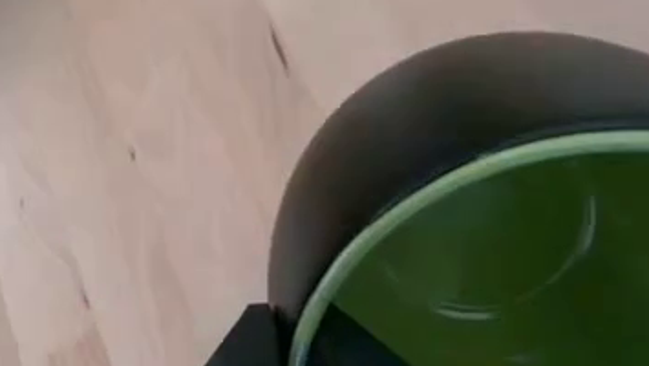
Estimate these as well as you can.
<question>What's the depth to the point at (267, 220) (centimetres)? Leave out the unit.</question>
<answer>26.6</answer>
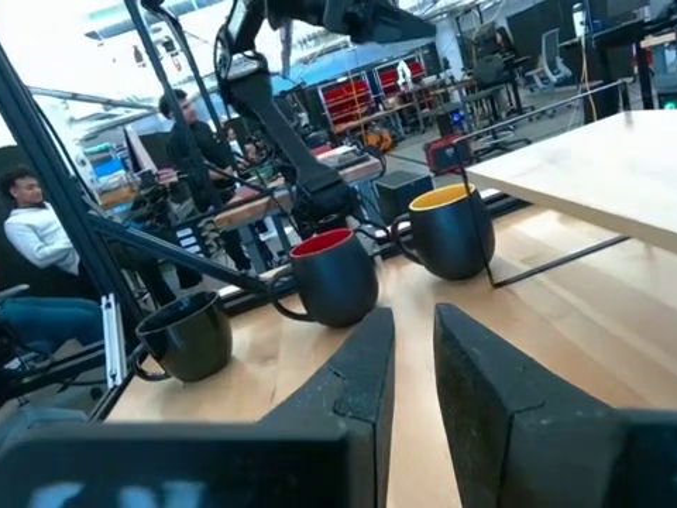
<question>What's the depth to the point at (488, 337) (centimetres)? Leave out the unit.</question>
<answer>8.7</answer>
